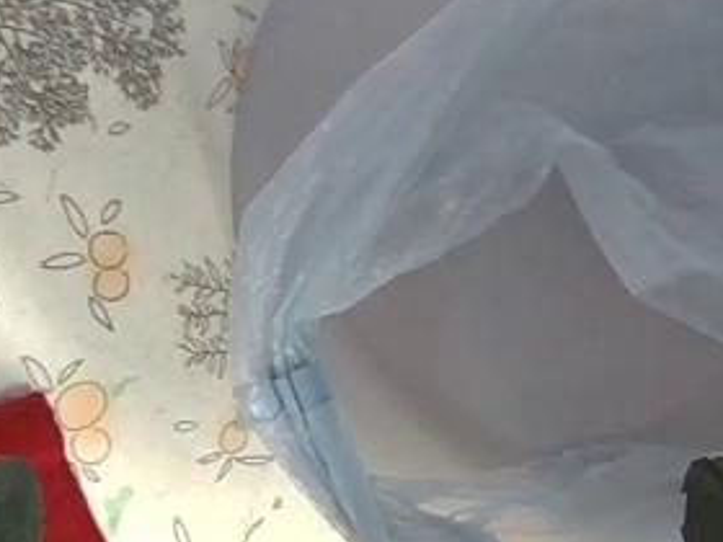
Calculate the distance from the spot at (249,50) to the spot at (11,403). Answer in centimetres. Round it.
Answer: Approximately 11 centimeters
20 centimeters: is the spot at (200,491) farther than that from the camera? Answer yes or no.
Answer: Yes
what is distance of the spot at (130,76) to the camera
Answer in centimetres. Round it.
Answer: Approximately 27 centimeters
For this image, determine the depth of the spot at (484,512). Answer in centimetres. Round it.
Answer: Approximately 20 centimeters
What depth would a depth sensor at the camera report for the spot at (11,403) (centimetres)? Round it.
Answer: Approximately 24 centimeters
